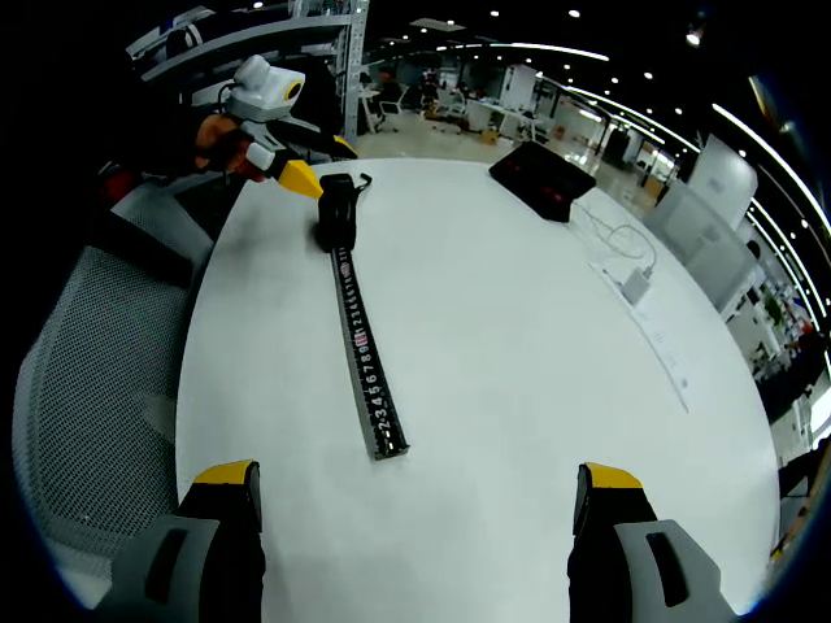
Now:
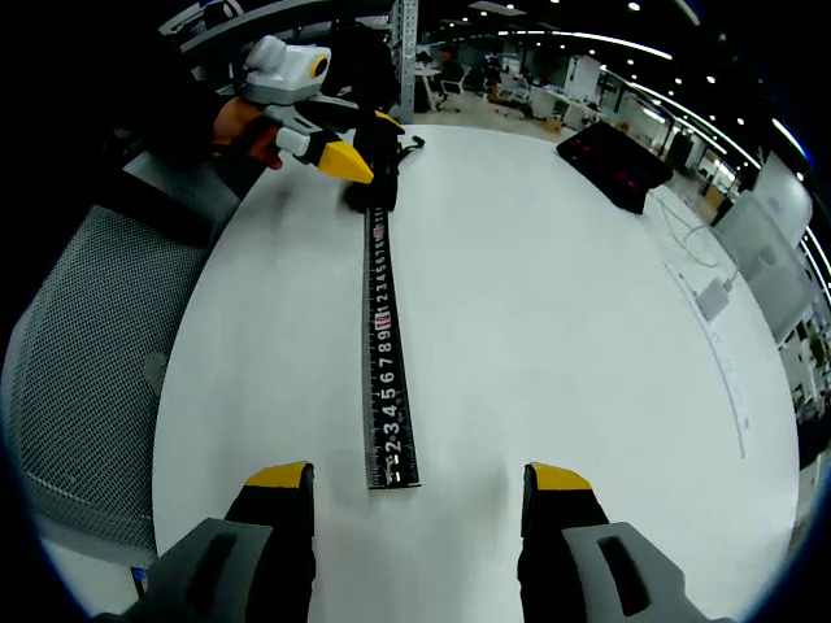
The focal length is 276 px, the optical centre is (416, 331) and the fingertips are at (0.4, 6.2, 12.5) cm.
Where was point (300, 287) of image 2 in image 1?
[287, 317]
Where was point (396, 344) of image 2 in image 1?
[375, 358]
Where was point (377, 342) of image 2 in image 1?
[359, 354]
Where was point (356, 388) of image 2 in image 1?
[350, 400]
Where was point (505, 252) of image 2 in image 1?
[449, 273]
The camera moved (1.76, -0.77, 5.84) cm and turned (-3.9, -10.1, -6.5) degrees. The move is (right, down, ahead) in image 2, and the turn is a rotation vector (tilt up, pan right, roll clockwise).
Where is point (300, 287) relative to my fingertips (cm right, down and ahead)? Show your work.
Match in image 1: (287, 317)
Lens distortion: small
Corrected for the turn = (287, 317) rotated by (3.9, 10.1, 6.5) degrees = (345, 288)
Disparity in x = 345 − 300 = 45 px
Pixels from centre = 345 − 416 = -71 px
Depth = (focal length × move right − pixels from centre × move ahead) ÷ disparity = (276 × 1.76 − (-71) × 5.84) ÷ 45 = (485.76 − (-414.64)) ÷ 45 = 900.4 ÷ 45 = 20.0 cm
Right of the camera ≈ -9.1 cm
Down from the camera ≈ -3.4 cm
Offset = (right, down, depth) − fingertips = (-9.1, -3.4, 20.0) − (0.4, 6.2, 12.5) = (-9.5, -9.6, 7.5) cm
If I closed now, would that point be between the fingertips? no
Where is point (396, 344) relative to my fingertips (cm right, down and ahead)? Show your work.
Match in image 1: (375, 358)
Lens distortion: small
Corrected for the turn = (375, 358) rotated by (3.9, 10.1, 6.5) degrees = (422, 337)
Disparity in x = 422 − 396 = 26 px
Pixels from centre = 422 − 416 = 6 px
Depth = (focal length × move right − pixels from centre × move ahead) ÷ disparity = (276 × 1.76 − 6 × 5.84) ÷ 26 = (485.76 − 35.04) ÷ 26 = 450.72 ÷ 26 = 17.3 cm
Right of the camera = (x − centre x) × depth ÷ focal length = (396 − 416) × 17.3 ÷ 276 = -1.3 cm
Down from the camera = (y − centre y) × depth ÷ focal length = (344 − 331) × 17.3 ÷ 276 = 0.8 cm
Offset = (right, down, depth) − fingertips = (-1.3, 0.8, 17.3) − (0.4, 6.2, 12.5) = (-1.7, -5.4, 4.8) cm
If I closed now, would that point be between the fingertips? no
